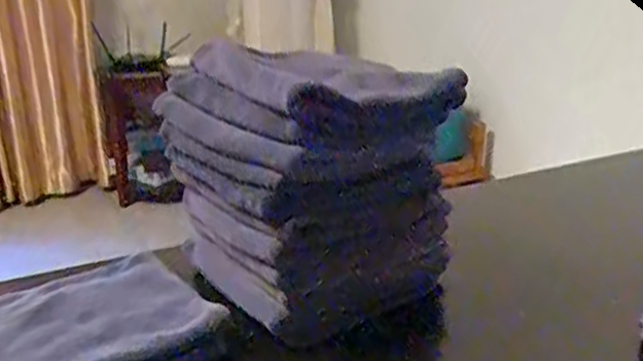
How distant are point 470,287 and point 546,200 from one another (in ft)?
0.597

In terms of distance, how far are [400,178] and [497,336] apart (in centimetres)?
65.3

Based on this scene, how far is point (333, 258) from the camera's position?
54.3 cm

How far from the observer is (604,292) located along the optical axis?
111.7 cm

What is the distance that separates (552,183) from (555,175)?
0.043 feet

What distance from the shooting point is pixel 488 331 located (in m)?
1.116

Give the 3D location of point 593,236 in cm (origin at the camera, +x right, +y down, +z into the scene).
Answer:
(43.2, 8.8, 108.9)

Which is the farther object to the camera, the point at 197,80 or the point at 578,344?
the point at 578,344

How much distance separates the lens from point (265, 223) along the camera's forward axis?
509 mm

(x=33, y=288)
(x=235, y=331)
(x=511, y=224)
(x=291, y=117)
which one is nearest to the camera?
(x=291, y=117)

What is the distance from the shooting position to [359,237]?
55.2cm

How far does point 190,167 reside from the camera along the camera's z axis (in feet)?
1.896

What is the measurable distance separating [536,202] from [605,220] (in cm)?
12.1

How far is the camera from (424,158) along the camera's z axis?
571 mm

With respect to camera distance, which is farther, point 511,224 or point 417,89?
point 511,224

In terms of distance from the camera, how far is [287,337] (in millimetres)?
545

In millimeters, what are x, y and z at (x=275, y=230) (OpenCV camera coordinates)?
(-35, 38, 507)

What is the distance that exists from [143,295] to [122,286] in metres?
0.036

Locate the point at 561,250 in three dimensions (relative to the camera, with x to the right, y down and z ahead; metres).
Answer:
(0.382, 0.112, 1.091)

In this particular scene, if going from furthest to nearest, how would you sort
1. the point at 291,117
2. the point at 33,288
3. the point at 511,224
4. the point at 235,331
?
the point at 511,224
the point at 33,288
the point at 235,331
the point at 291,117

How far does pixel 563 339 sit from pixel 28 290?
0.864 m

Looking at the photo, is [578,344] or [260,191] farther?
[578,344]

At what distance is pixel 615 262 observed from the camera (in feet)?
3.618
